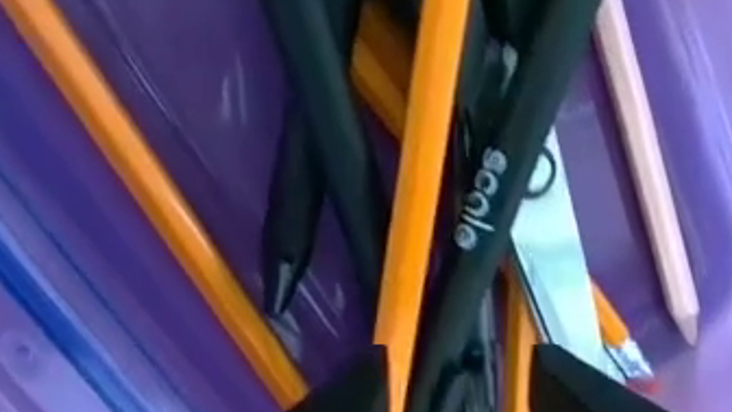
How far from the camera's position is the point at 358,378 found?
91 mm

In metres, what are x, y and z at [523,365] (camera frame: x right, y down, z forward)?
(0.034, 0.034, 0.147)

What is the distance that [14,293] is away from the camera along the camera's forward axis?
0.424 feet

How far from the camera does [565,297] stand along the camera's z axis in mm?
143

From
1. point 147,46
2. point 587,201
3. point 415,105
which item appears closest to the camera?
point 415,105

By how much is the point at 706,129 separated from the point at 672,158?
0.034ft

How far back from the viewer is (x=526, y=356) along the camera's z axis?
14.8 cm

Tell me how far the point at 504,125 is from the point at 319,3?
0.036 meters

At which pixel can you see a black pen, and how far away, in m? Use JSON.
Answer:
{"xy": [469, 236], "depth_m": 0.123}

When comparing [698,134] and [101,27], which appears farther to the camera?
[698,134]

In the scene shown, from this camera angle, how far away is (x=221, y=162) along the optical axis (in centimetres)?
13.8

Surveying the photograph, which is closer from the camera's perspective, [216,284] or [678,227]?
[216,284]

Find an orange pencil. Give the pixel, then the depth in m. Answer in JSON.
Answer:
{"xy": [432, 99], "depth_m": 0.108}

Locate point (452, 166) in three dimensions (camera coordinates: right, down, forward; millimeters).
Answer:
(15, -7, 122)

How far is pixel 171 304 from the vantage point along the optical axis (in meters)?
0.136

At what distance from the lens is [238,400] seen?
0.472 ft

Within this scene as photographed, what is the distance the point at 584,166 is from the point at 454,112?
0.182ft

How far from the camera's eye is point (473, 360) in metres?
0.140

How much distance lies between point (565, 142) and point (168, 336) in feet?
0.305
